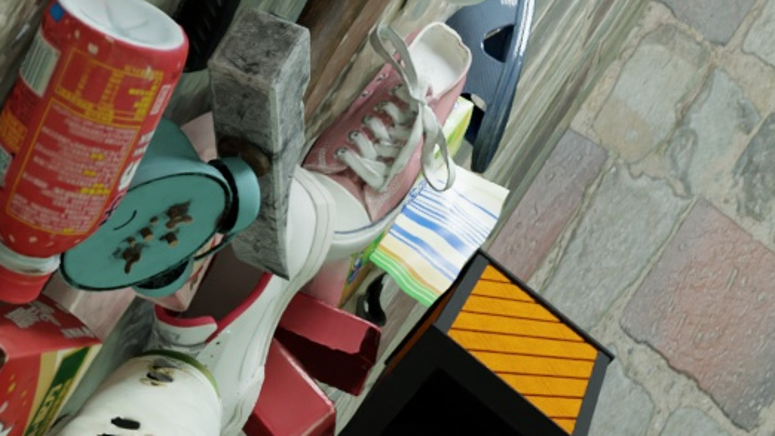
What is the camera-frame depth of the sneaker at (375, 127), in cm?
102.8
